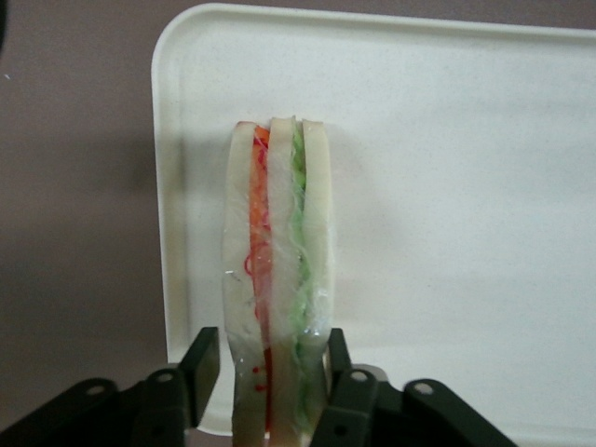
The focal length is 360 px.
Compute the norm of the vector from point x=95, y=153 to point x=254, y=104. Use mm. Taking depth into account, point x=95, y=153 and point x=254, y=104 are 96mm apart.
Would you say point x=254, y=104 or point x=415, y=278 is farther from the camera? Of point x=254, y=104 and point x=415, y=278, the camera is farther from point x=415, y=278.
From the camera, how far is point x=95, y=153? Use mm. The range from the camera to point x=95, y=153 is 206mm.
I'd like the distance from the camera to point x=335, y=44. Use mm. The range from the camera to point x=335, y=44 is 185mm.
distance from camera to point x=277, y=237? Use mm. The range from the camera to point x=277, y=237 is 137mm.
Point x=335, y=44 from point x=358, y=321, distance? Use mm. As the crow flies, point x=335, y=44 to point x=358, y=321 is 164mm.
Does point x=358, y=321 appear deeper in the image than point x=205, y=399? Yes
